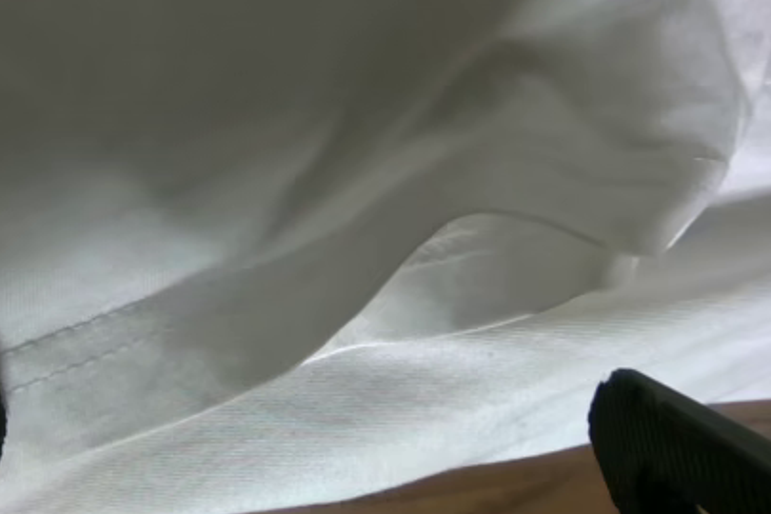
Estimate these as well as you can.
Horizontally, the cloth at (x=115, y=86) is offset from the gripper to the left.
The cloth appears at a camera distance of 0.096m.
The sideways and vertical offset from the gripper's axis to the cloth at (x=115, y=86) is 0.028m to the left and 0.044m up.
